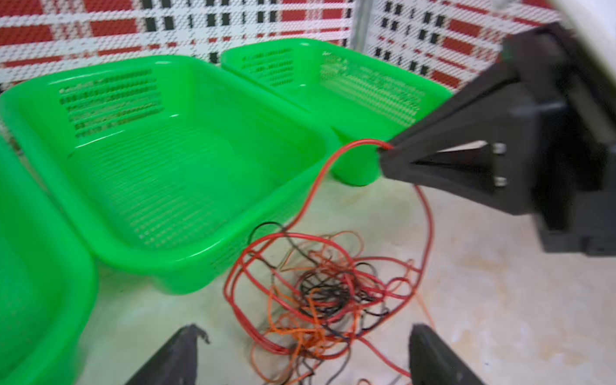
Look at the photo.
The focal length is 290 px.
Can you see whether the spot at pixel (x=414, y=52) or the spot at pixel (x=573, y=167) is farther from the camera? spot at pixel (x=414, y=52)
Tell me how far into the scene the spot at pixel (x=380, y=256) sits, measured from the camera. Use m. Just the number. 0.353
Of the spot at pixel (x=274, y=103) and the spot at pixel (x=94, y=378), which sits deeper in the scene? spot at pixel (x=274, y=103)
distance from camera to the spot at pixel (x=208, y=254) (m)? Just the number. 0.217
